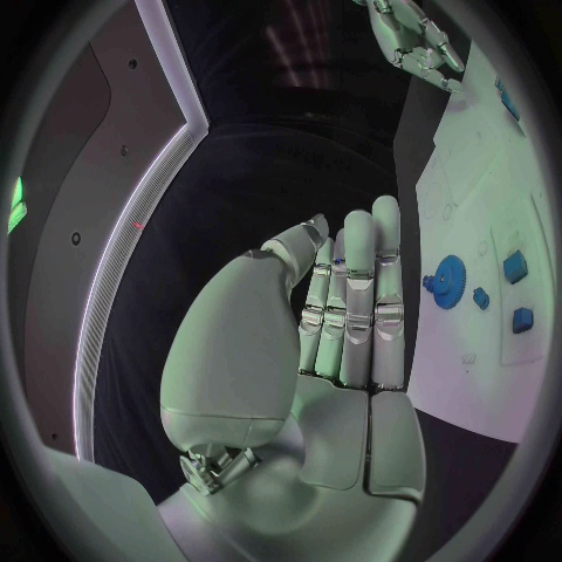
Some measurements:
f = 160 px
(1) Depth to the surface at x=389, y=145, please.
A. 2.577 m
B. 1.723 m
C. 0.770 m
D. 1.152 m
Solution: C
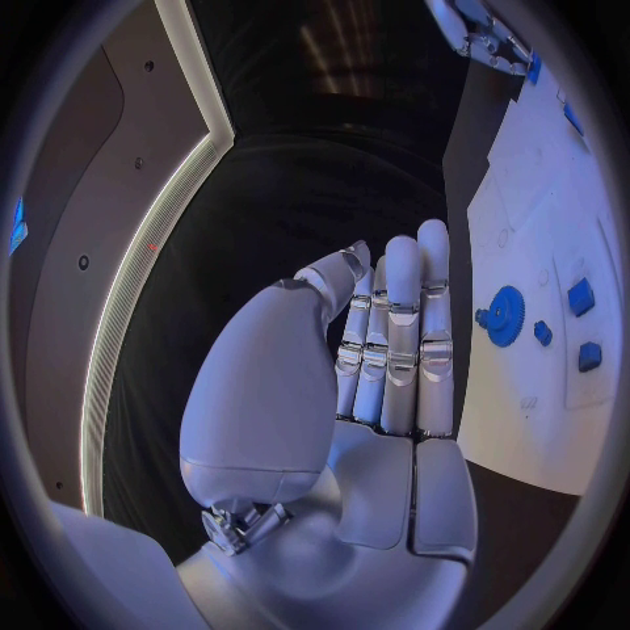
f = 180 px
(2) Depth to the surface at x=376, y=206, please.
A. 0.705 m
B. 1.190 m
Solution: A
